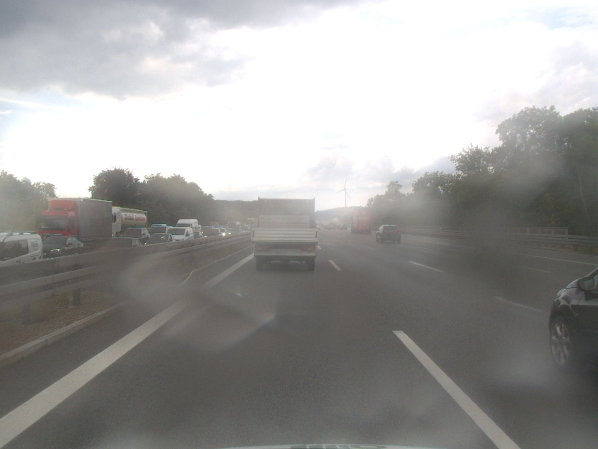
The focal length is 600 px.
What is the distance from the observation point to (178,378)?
5.98 metres

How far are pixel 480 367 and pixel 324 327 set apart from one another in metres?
2.96

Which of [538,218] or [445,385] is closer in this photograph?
[445,385]

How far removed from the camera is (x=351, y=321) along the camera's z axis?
951 centimetres

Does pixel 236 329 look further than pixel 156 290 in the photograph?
No

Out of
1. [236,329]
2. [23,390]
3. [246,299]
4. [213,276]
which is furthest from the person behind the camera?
[213,276]

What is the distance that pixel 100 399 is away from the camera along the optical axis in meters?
5.39

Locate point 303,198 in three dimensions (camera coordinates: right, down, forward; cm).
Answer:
(14, -81, 2001)

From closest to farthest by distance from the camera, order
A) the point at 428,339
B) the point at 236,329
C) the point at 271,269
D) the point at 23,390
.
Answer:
the point at 23,390, the point at 428,339, the point at 236,329, the point at 271,269

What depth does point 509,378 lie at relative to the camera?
19.8ft

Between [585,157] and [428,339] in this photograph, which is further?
[585,157]

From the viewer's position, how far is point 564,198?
70855 millimetres

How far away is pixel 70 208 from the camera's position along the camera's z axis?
47.3m

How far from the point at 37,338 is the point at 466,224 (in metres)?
70.9

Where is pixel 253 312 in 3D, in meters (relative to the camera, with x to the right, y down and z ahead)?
(-0.77, 1.43, 10.33)

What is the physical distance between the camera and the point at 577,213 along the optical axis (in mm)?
69193

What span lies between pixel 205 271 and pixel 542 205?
60864 mm

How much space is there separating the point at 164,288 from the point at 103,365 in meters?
7.40

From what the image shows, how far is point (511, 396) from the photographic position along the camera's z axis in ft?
17.4

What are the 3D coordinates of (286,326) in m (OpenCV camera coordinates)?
(-0.19, 1.43, 8.95)

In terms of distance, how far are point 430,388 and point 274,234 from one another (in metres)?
11.8

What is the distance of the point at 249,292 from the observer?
43.9 feet

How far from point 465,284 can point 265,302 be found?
245 inches
